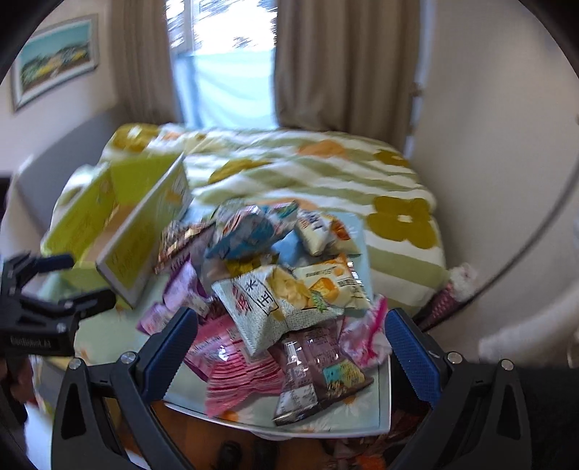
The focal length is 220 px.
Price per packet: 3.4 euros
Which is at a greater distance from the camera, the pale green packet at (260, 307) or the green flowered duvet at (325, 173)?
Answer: green flowered duvet
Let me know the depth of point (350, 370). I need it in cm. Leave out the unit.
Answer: 19.8
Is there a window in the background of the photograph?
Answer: Yes, there is.
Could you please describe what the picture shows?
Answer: The picture shows a table covered with colourful wrapped packets beside an open green box, with a bed and a curtained window behind and black gripper fingers in the foreground.
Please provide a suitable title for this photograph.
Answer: Wrapped Packets on a Bedroom Table
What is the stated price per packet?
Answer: 3.4 euros
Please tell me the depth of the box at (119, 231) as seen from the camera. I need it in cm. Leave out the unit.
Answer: 25.0
